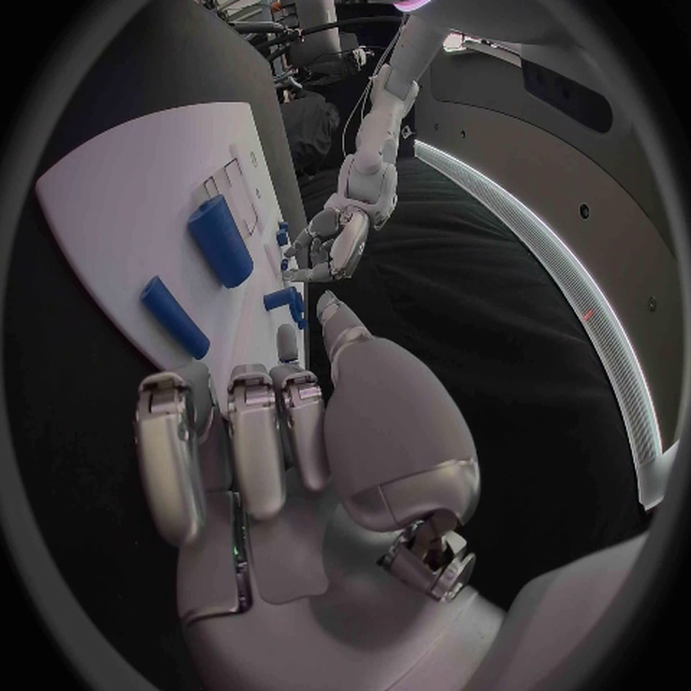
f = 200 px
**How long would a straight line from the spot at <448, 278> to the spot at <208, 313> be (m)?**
1.035 meters

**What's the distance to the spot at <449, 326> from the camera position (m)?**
0.757 meters

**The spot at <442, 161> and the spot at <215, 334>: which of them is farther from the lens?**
the spot at <442, 161>

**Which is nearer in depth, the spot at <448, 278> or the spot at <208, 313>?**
the spot at <208, 313>

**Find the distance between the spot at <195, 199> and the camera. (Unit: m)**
0.115 meters

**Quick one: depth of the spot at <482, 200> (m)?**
1.310 meters

